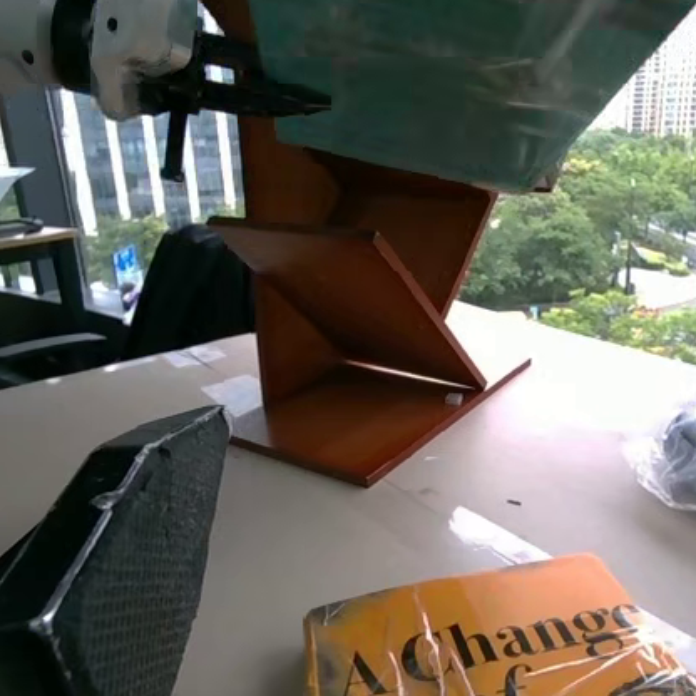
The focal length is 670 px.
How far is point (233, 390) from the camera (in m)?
0.610
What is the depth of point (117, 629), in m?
0.065
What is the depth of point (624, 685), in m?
0.238
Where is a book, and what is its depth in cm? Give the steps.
Location: (536, 656)
Edge pixels: (307, 654), (668, 654)
Size in the image = 668 − 307 = 361 px
Actual size ≈ 13.9 cm
Depth = focal length × actual size / size in the image = 670 × 13.9 / 361 = 25.8 cm
